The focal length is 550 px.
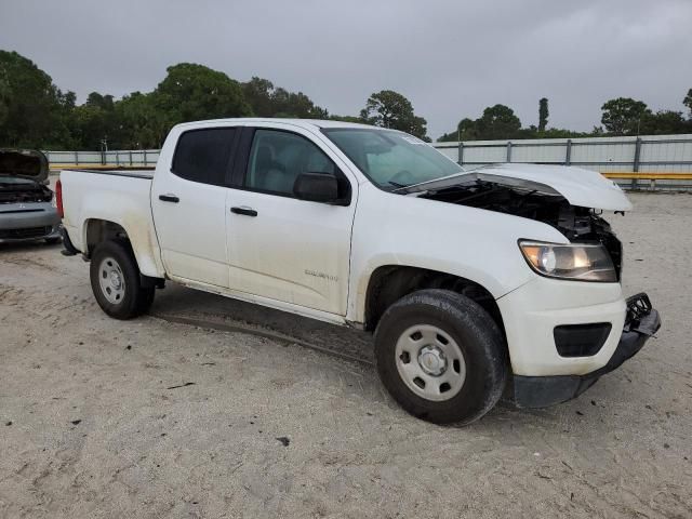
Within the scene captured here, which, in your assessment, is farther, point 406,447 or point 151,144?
point 151,144

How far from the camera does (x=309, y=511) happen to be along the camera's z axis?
8.30 ft

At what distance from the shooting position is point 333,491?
2.67 metres

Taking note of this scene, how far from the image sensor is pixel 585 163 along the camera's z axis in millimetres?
20922

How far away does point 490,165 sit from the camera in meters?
3.95

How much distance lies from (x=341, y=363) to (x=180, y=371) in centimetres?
120

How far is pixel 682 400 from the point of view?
11.7 ft

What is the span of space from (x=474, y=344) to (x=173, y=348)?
8.67ft

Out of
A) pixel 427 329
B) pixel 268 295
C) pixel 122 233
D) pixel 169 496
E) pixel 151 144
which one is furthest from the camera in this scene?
pixel 151 144

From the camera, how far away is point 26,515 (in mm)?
2496

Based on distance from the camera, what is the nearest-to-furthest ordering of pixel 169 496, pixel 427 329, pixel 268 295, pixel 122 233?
pixel 169 496 → pixel 427 329 → pixel 268 295 → pixel 122 233

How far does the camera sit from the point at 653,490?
265 cm

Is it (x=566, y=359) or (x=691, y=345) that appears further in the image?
(x=691, y=345)

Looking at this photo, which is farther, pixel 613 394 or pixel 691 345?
pixel 691 345

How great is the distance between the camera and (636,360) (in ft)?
13.8

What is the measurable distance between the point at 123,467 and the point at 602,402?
293 cm

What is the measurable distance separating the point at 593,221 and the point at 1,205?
8.78 m

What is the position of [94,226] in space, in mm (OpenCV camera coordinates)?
(-2518, -330, 5488)

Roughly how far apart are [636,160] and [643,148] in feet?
1.53

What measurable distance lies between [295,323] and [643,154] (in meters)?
18.8

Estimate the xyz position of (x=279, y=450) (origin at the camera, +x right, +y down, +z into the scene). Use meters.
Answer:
(-0.37, 1.05, 3.02)

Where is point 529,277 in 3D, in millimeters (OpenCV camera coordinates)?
(958, 93, 2863)

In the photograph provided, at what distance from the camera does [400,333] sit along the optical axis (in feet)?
10.7
